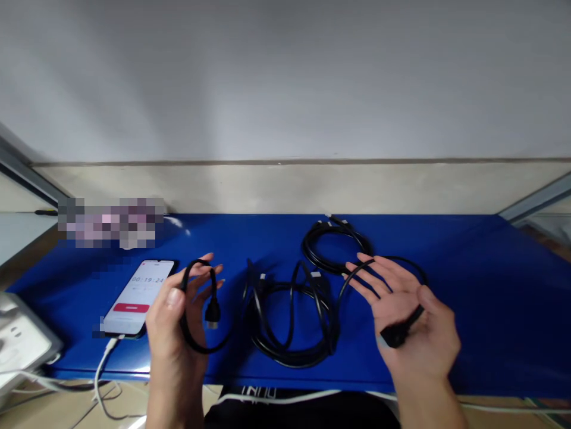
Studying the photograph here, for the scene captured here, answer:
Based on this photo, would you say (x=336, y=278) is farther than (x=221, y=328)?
Yes

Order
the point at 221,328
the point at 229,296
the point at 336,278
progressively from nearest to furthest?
the point at 221,328
the point at 229,296
the point at 336,278

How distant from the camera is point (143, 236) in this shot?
381 mm

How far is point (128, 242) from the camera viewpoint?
365 millimetres

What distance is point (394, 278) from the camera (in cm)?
28.7

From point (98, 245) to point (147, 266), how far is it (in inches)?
4.66

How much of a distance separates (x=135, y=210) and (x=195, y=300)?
29.7cm

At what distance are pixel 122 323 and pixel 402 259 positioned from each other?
1.428ft

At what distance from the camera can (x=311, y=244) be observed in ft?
1.352

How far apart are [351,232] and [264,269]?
0.209 meters

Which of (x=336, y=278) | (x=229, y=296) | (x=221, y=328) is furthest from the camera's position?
(x=336, y=278)

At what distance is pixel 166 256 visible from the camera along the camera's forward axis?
0.369 meters

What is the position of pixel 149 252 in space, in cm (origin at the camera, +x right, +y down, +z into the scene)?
(-30.2, 11.2, 37.5)

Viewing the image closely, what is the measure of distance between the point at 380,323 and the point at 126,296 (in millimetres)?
407

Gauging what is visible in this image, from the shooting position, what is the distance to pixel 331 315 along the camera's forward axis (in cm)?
30.3

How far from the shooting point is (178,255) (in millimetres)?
382

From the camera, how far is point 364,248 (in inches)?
16.43

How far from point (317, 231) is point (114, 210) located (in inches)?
17.41

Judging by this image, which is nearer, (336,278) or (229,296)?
(229,296)

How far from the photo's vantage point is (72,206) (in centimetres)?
42.2

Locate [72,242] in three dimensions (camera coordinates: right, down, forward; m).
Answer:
(-0.412, 0.073, 0.304)

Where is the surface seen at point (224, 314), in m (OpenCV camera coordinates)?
(-0.089, 0.194, 0.263)
